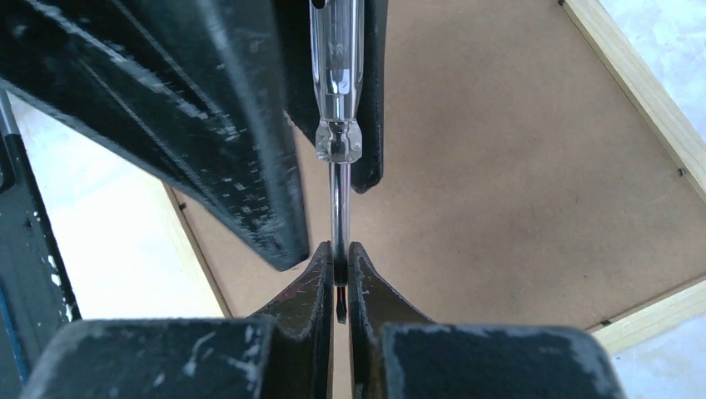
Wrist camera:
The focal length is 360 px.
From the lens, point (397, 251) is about 10 in away.
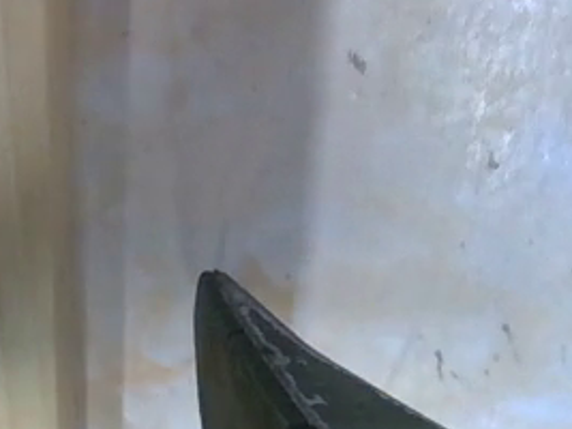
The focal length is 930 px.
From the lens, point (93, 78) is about 5 in away.
